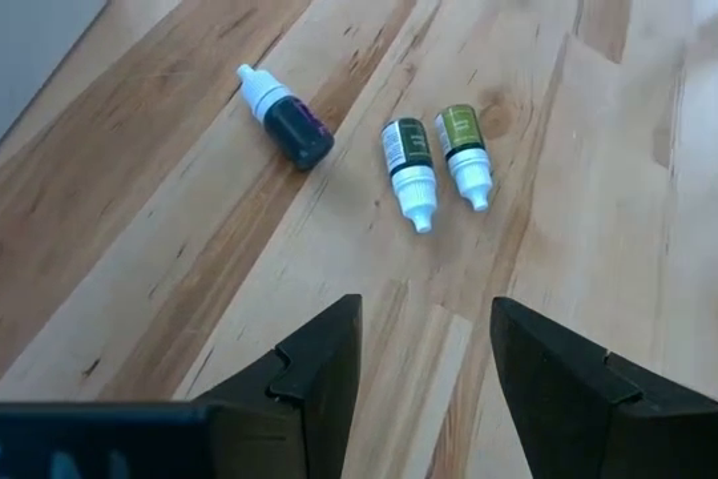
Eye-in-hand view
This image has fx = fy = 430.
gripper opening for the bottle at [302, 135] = 17 millimetres.
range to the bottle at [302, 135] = 171 millimetres.
